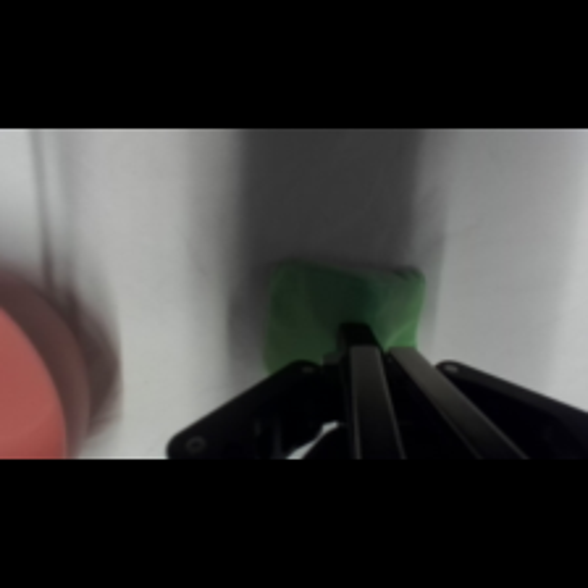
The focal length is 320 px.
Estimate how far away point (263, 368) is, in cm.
20.6
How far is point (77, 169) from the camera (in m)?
0.179
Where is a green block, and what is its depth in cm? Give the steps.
Position in the image: (308, 303)
Opposite edges: (271, 317), (418, 317)
Size in pixels = 418 − 271 = 147 px
Real size ≈ 8.8 cm
Distance from the camera = focal length × real size ÷ size in pixels = 320 × 8.8 ÷ 147 = 19.2 cm
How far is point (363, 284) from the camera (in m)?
0.169
